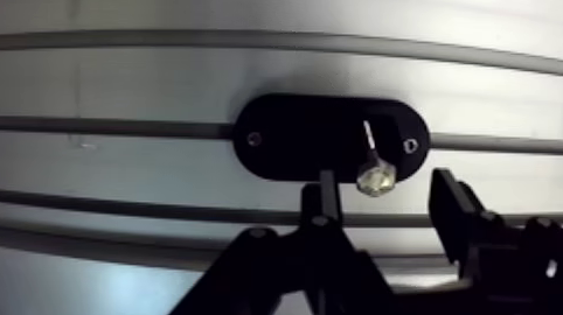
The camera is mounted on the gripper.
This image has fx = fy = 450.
more remote of the small silver bolt at (375, 172) and pixel (84, 168): Pixel (84, 168).
the black oval holder plate at (280, 139) depth: 23 cm.
pixel (259, 9) distance from the black oval holder plate at (280, 139): 7 cm.
more distant of pixel (373, 13) / pixel (90, 236): Pixel (90, 236).
larger camera distance pixel (13, 300) or pixel (201, 62): Pixel (13, 300).
pixel (259, 9) camera range: 22 cm.
